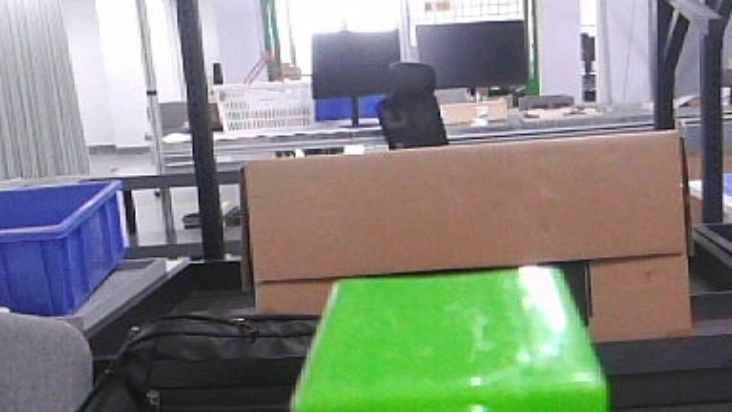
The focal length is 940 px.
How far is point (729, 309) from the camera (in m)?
1.179
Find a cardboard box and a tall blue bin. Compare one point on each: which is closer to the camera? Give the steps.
Cardboard box: pixel (588, 197), depth: about 95.6 cm
Tall blue bin: pixel (33, 248), depth: about 142.2 cm
Depths: 95.6 < 142.2
Closer: cardboard box
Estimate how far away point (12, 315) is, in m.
1.184
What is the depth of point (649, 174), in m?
0.959
